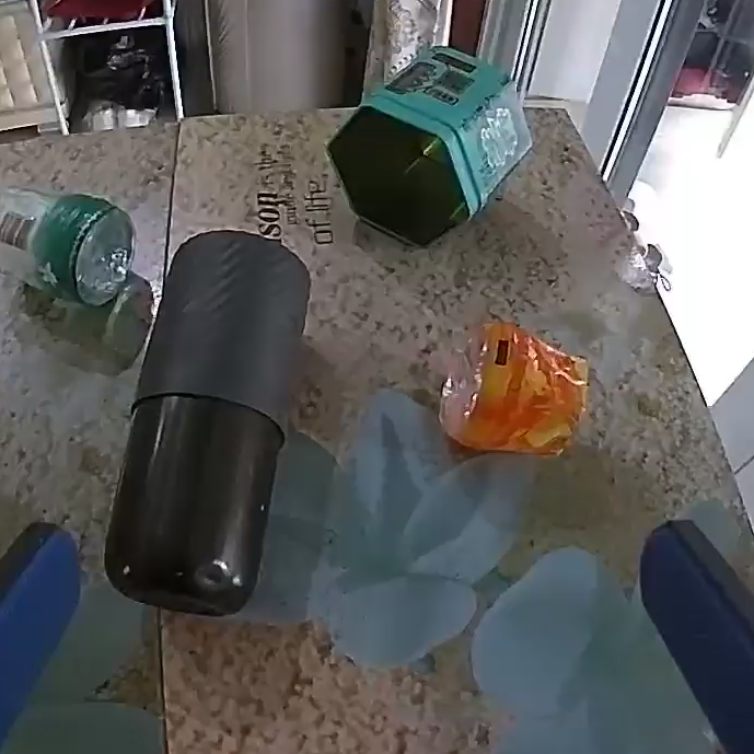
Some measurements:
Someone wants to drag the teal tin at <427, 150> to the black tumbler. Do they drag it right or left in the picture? left
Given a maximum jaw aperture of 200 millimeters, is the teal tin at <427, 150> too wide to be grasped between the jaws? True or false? false
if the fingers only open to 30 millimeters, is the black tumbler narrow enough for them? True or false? false
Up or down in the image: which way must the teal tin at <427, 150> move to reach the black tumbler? down
